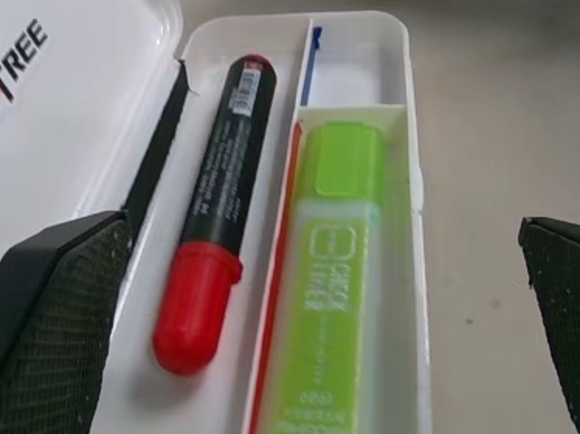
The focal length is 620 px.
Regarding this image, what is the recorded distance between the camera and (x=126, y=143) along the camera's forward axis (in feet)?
0.65

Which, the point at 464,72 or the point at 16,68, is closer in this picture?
the point at 16,68

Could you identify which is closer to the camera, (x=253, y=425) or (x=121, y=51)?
(x=253, y=425)

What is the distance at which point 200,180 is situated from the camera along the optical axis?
0.606ft

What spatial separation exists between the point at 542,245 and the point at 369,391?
0.202 feet

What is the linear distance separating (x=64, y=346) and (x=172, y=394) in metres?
0.09

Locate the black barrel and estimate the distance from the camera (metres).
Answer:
(213, 214), 0.174 metres

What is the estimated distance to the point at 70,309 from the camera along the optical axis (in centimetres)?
7.6

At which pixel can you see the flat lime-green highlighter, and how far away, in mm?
(327, 304), 148 mm

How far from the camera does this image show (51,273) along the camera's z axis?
0.07m

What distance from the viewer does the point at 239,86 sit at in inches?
8.31

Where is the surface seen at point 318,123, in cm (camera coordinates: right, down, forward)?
(0.9, -3.0, 19.6)

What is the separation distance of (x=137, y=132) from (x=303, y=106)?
0.188 feet

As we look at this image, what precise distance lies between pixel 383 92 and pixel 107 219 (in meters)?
0.15

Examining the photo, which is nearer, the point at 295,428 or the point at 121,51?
the point at 295,428

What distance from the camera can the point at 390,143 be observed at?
0.635ft

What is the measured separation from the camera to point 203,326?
0.502 feet

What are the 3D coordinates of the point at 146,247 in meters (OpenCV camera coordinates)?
(-0.044, 0.009, 0.187)

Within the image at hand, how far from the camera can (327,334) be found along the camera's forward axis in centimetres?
14.3
